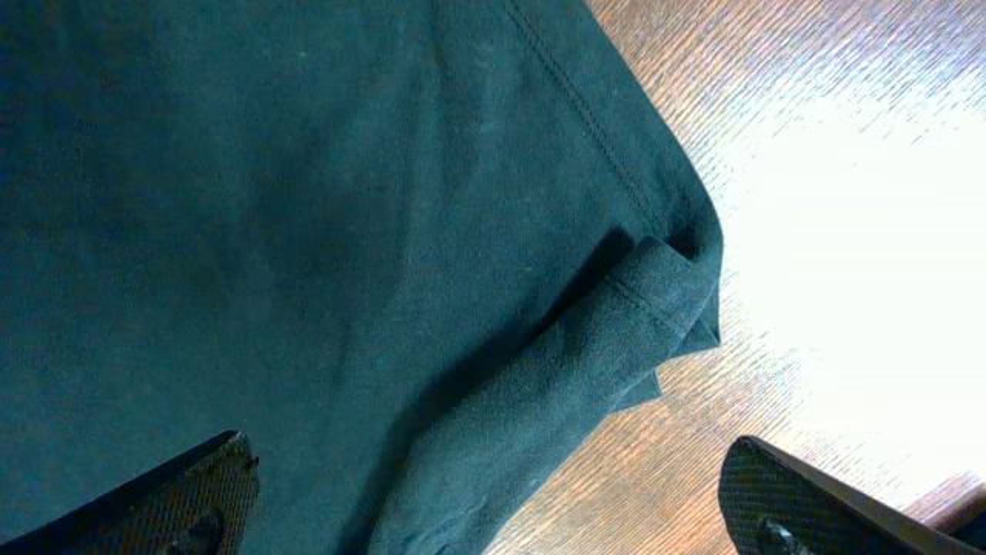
In this image, the fabric at (361, 248) sits on the gripper's left.
Measured along the approach axis, the fingertips are short of the fabric at (361, 248) by 12.6 centimeters.
